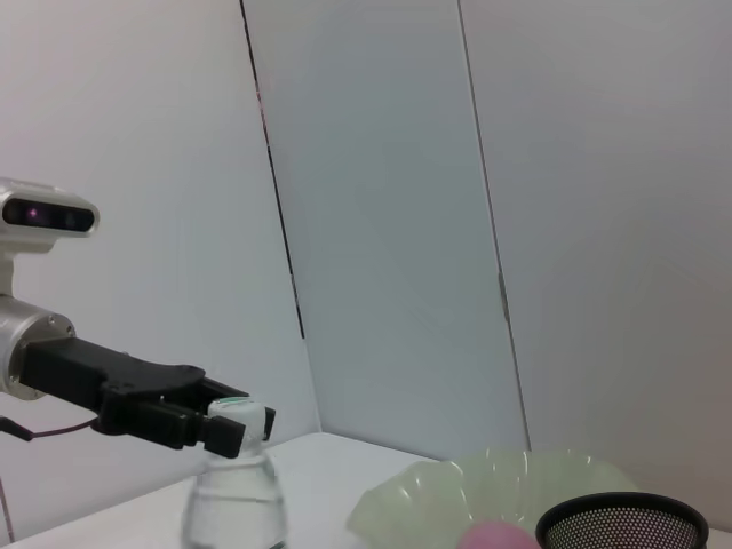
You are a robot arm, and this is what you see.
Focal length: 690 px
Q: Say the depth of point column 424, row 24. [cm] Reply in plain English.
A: About 67.2 cm.
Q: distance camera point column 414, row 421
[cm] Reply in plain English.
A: It's 81.7 cm away.
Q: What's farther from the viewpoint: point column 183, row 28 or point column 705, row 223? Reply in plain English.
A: Point column 183, row 28 is further away.
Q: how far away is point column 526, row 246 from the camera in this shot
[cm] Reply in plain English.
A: 62.6 cm, roughly.
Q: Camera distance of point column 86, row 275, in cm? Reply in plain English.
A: The depth is 83.5 cm.
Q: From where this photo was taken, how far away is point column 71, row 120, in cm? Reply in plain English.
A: Its depth is about 82.9 cm.
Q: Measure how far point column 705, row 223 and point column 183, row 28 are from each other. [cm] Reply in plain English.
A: approx 69.4 cm
